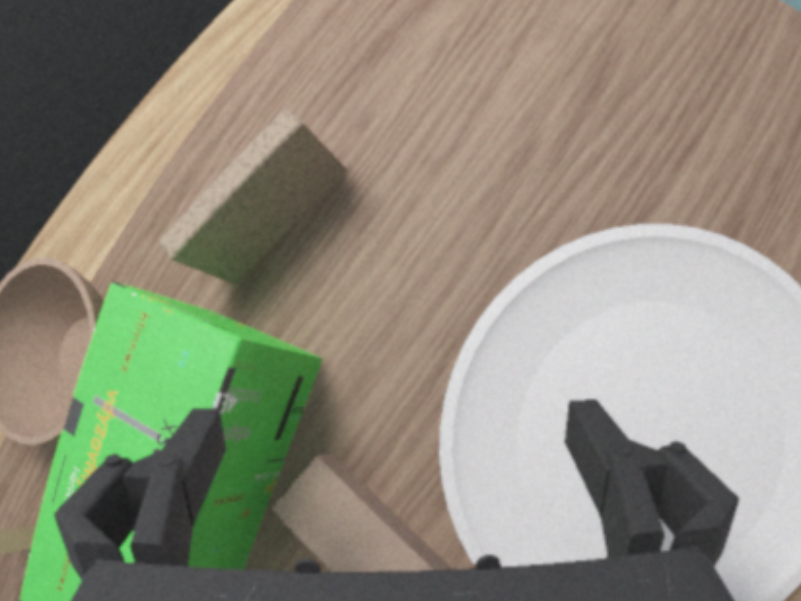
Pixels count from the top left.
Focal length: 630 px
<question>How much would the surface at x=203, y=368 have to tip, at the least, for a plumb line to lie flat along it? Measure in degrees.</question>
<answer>~90 deg</answer>
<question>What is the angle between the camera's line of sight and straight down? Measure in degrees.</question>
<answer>~18 deg</answer>
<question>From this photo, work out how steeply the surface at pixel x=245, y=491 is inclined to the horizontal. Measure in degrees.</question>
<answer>~90 deg</answer>
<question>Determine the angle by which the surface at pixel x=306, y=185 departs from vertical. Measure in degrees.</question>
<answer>~0 deg</answer>
